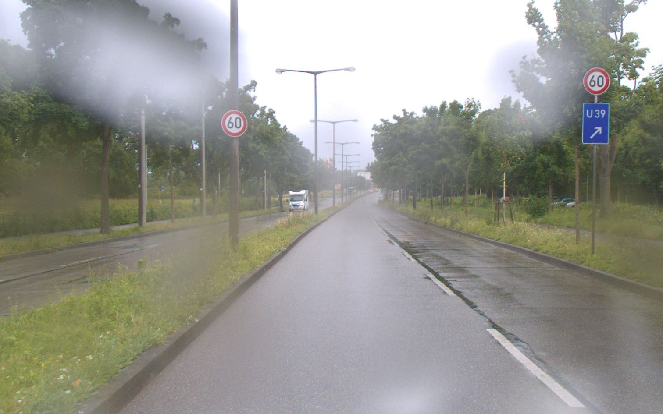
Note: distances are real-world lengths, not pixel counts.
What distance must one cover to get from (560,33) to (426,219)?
94.2ft

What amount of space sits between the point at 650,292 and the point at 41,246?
19802 mm

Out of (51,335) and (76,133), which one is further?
(76,133)

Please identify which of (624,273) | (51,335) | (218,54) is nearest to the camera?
(51,335)

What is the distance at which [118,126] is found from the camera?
36.6m

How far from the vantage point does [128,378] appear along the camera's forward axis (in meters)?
5.28

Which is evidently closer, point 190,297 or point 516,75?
point 190,297

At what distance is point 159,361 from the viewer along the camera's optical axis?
6.10 m

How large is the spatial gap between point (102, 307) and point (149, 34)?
23.7 metres

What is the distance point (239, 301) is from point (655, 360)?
18.9 feet

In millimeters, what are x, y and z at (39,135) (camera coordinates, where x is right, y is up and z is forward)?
(-12145, 2855, 29724)

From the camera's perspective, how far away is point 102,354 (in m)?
5.66

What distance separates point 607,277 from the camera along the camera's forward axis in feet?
44.6

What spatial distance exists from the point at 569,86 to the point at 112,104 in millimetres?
20104

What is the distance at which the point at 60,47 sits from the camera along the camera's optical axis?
3013 centimetres

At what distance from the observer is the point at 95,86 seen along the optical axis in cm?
2844

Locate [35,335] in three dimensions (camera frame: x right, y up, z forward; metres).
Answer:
(-2.81, -1.17, 6.83)

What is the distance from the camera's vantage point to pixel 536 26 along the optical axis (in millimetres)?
16415

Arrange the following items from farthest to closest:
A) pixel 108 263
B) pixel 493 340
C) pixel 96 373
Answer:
pixel 108 263
pixel 493 340
pixel 96 373

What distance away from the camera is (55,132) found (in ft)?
109

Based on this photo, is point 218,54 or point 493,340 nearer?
point 493,340

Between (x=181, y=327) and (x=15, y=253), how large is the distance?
685 inches

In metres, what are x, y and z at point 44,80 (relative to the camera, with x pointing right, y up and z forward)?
(-12.31, 5.18, 30.66)
